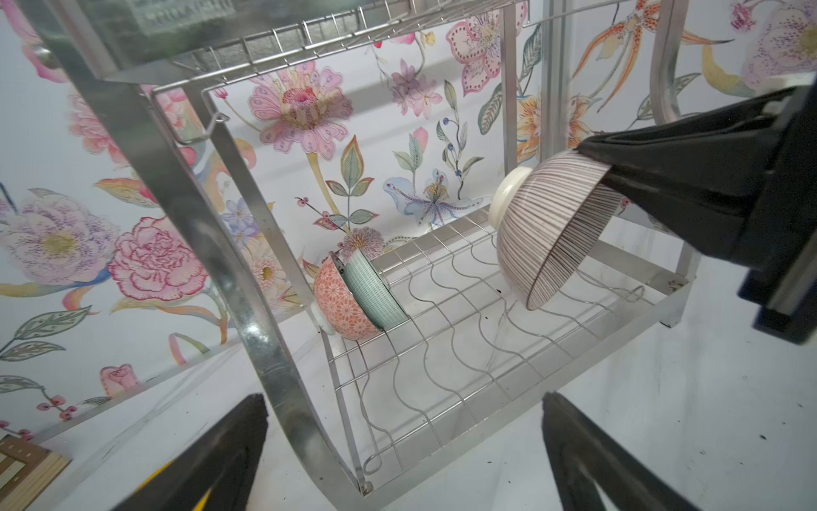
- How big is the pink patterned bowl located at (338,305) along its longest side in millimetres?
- About 92 millimetres
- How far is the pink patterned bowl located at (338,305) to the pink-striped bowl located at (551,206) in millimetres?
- About 243 millimetres
